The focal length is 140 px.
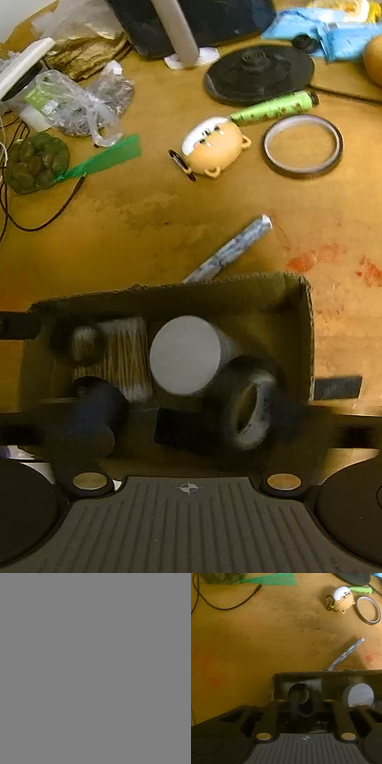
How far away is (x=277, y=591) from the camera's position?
0.894 feet

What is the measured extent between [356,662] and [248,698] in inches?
8.73

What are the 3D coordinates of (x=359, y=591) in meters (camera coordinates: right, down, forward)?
(0.176, -0.193, 0.288)

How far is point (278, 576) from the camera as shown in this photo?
277 millimetres

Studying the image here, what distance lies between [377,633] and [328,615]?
0.138m

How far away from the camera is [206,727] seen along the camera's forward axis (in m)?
0.065

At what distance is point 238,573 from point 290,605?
0.458 feet

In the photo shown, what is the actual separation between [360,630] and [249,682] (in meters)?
0.257

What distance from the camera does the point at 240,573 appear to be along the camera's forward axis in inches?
9.77

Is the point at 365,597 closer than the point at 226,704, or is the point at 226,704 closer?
the point at 226,704

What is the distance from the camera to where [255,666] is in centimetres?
24.8

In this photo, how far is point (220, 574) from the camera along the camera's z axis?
0.235m

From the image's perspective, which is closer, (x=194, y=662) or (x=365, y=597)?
(x=194, y=662)

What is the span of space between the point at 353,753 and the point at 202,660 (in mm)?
268

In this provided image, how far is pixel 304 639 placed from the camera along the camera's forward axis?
265 millimetres

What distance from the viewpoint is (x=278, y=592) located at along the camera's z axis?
27.3cm

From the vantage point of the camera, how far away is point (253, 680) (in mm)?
245

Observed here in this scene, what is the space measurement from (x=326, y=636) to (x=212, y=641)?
0.734ft

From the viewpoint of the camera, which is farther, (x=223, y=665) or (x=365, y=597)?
(x=365, y=597)

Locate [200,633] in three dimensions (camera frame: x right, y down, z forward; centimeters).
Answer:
(-17.2, -6.5, 24.2)

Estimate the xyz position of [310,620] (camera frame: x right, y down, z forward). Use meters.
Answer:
(0.046, -0.094, 0.272)
